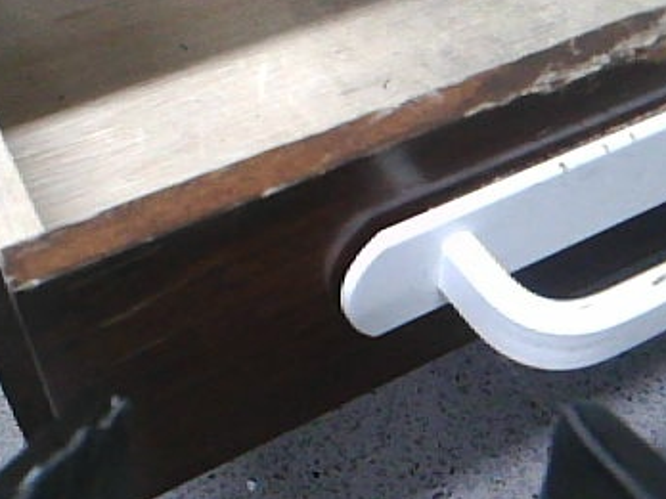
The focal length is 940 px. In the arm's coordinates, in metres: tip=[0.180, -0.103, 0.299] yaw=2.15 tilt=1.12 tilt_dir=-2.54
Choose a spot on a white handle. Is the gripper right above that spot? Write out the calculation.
White handle: pixel (546, 333)
Spot straight below the gripper: below the picture
Error right in the picture ≈ 0.037 m
Error up in the picture ≈ 0.042 m
Picture right, in the arm's axes = (cos(yaw), sin(yaw)) = (cos(2.15), sin(2.15)) = (-0.547, 0.837)
Picture up, in the arm's axes = (-sin(yaw), cos(yaw)) = (-0.837, -0.547)
Move = error right × picture right + error up × picture up = 0.037 × (-0.547, 0.837) + 0.042 × (-0.837, -0.547) = (-0.055, 0.008) m
Goal = tip + move = (0.180, -0.103) + (-0.055, 0.008) = (0.125, -0.095) m
Distance to move = √((-0.055)² + 0.008²) = 0.056 m
Lined up (within 0.02 m)? 0.056 ≥ 0.02, so no
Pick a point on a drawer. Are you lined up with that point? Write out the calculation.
Drawer: pixel (190, 41)
Spot straight below the gripper: below the picture
Error right in the picture ≈ -0.050 m
Error up in the picture ≈ 0.187 m
Picture right, in the arm's axes = (cos(yaw), sin(yaw)) = (cos(2.15), sin(2.15)) = (-0.547, 0.837)
Picture up, in the arm's axes = (-sin(yaw), cos(yaw)) = (-0.837, -0.547)
Move = error right × picture right + error up × picture up = -0.050 × (-0.547, 0.837) + 0.187 × (-0.837, -0.547) = (-0.129, -0.144) m
Goal = tip + move = (0.180, -0.103) + (-0.129, -0.144) = (0.051, -0.247) m
Distance to move = √((-0.129)² + (-0.144)²) = 0.193 m
Lined up (within 0.02 m)? 0.193 ≥ 0.02, so no
